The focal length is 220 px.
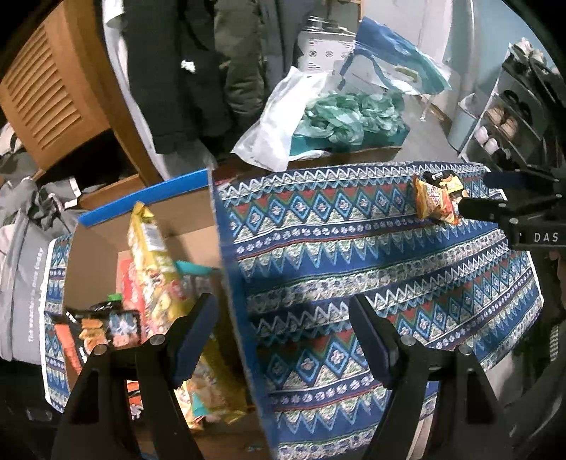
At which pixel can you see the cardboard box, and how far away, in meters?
(105, 248), 0.267 meters

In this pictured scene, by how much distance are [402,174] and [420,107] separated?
0.212 m

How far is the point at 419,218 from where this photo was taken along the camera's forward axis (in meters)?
0.300

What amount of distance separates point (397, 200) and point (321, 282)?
20.5 cm

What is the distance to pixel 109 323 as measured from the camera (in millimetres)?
158

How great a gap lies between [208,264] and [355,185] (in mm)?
257

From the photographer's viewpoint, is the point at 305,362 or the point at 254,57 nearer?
the point at 305,362

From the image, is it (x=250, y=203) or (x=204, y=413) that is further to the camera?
(x=250, y=203)

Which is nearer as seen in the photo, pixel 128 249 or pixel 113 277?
pixel 113 277

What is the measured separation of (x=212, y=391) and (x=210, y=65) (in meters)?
0.535

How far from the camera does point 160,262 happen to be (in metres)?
0.168

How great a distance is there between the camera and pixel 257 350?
0.234 m

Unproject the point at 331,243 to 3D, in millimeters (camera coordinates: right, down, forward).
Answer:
(68, 7, 292)

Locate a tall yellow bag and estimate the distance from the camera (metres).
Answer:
(152, 254), 0.167 metres

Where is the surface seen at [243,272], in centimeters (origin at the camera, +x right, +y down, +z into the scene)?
(-5.1, 4.6, 28.3)

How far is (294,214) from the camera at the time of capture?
0.985 ft

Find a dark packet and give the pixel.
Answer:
(92, 326)

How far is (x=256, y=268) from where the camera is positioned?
0.924 feet

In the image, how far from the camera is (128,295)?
0.198m

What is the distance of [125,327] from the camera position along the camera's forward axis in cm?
16.5
